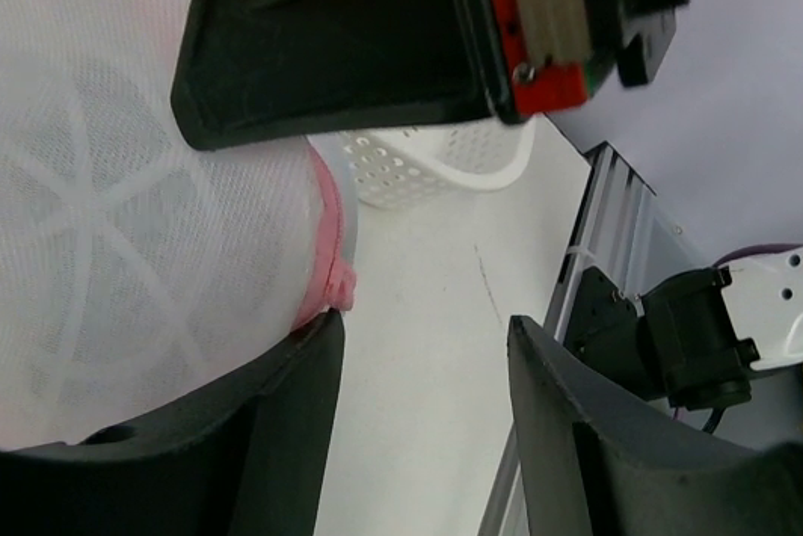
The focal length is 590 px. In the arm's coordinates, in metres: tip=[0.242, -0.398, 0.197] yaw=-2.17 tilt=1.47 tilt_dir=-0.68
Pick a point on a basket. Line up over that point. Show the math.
Basket: at (403, 166)
Where the gripper would land: (186, 456)
Error right in the picture ≈ 0.061 m
Error up in the picture ≈ 0.158 m
Picture right, in the arm's axes = (cos(yaw), sin(yaw)) = (cos(-2.17), sin(-2.17)) = (-0.564, -0.826)
Picture up, in the arm's axes = (-sin(yaw), cos(yaw)) = (0.826, -0.564)
Move = error right · picture right + error up · picture up = 0.061 · (-0.564, -0.826) + 0.158 · (0.826, -0.564) = (0.096, -0.139) m
New position = tip + move = (0.242, -0.398) + (0.096, -0.139) = (0.338, -0.537) m
Distance to move = √(0.096² + (-0.139)²) = 0.169 m
Lined up already (within 0.02 m)? 0.169 ≥ 0.02, so no
